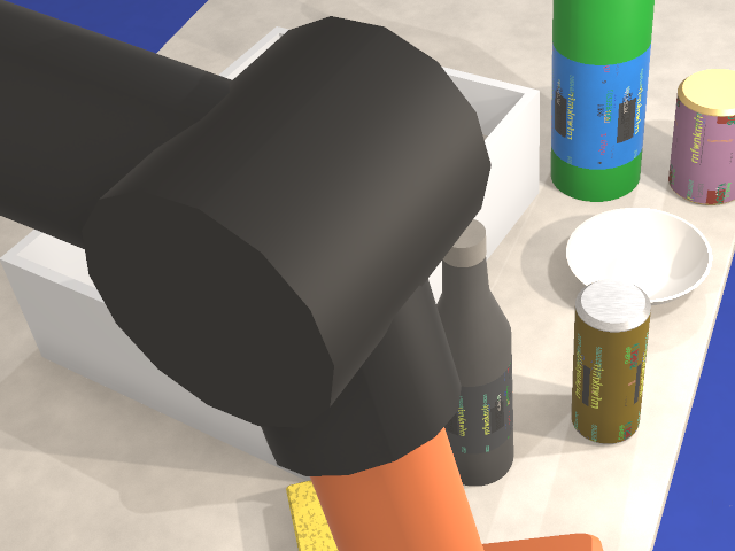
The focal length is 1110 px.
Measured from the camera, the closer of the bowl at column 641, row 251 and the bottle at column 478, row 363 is the bottle.
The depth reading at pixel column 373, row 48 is 0.32 metres.
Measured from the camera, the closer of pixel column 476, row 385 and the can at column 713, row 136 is pixel column 476, row 385.
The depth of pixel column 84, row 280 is 1.01 metres.
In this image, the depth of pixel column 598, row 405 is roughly 0.83 metres.
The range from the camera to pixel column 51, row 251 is 0.96 metres.
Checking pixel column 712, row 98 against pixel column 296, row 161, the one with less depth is pixel column 296, row 161.
